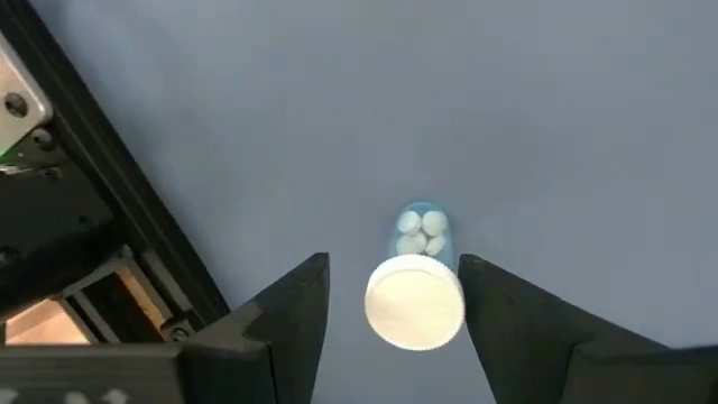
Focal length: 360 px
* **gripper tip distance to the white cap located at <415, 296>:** 17 mm.
